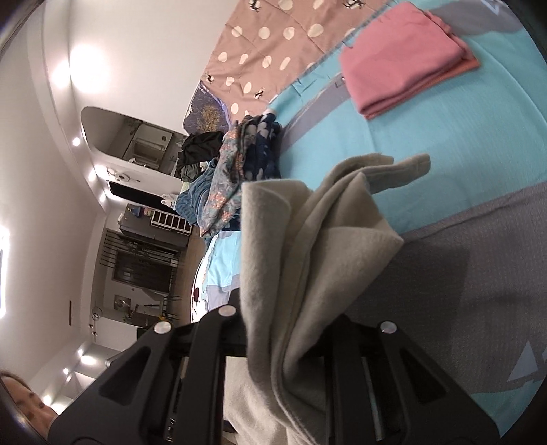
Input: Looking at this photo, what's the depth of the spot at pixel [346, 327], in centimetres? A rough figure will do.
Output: 7 centimetres
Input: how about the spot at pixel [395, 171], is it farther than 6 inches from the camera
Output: nope
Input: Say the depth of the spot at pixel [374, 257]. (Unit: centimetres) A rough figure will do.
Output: 7 centimetres
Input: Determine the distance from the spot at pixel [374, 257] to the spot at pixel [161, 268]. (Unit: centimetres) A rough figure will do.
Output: 556 centimetres
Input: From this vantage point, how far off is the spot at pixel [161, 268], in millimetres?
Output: 4669 millimetres
